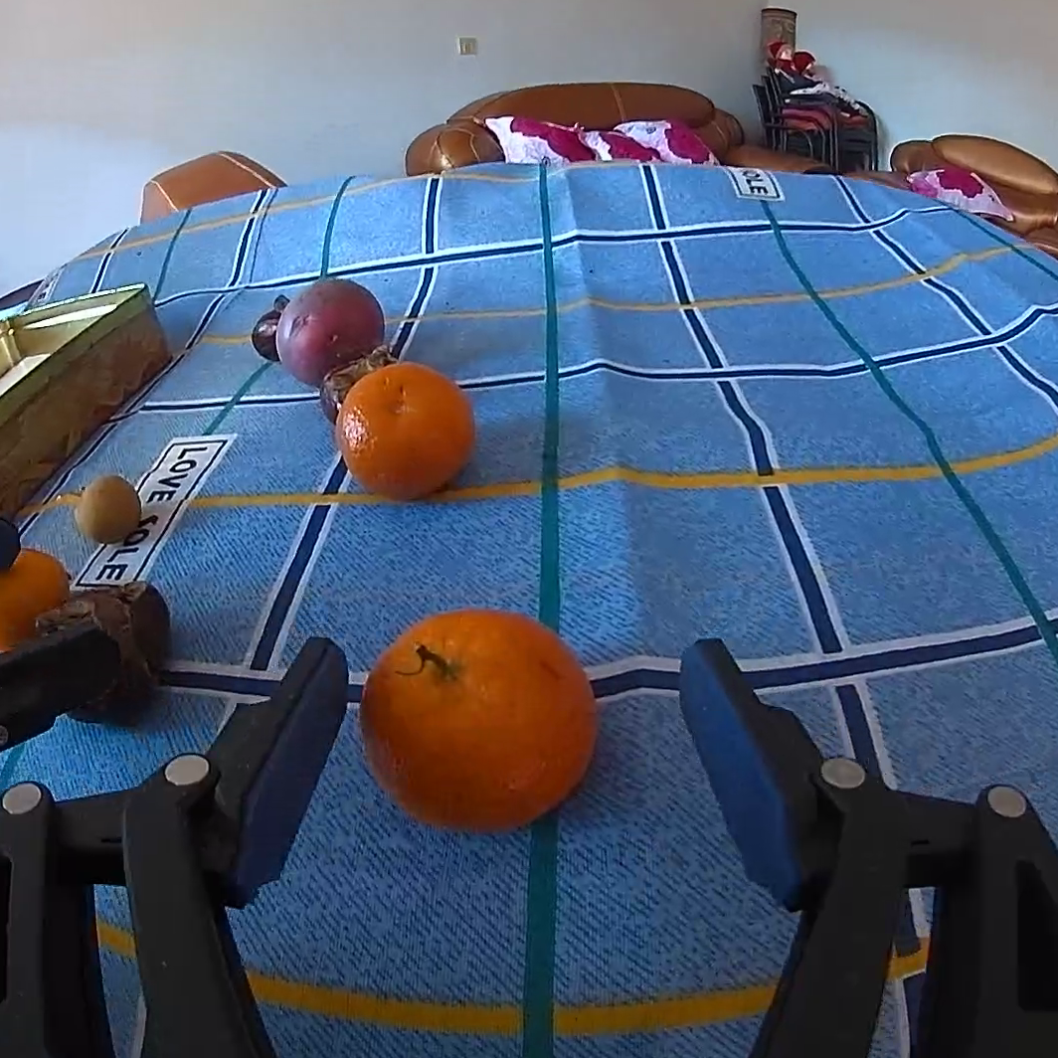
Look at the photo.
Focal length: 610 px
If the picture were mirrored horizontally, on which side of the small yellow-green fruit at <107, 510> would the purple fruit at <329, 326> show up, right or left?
left
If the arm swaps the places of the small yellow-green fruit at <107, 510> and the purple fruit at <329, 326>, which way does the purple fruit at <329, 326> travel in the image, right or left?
left
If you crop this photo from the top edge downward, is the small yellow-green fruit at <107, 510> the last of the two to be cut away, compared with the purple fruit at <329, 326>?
yes
